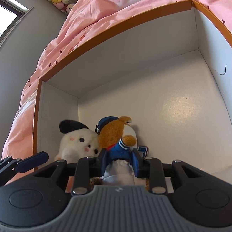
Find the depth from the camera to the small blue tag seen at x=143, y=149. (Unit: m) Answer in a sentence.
In camera coordinates, the small blue tag seen at x=143, y=149 has a depth of 0.195 metres.
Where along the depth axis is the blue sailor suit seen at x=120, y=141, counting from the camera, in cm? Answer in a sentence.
The range from the camera to the blue sailor suit seen at x=120, y=141 is 13.2 centimetres.
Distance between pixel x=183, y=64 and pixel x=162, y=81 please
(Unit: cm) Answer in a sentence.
A string stretched from pixel x=183, y=64 to pixel x=162, y=81 would measure 5.3 centimetres.
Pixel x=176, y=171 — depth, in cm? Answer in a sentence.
Pixel x=176, y=171 is at a depth of 7.0 centimetres.
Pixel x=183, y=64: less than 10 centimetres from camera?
no
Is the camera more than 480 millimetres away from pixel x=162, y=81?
no
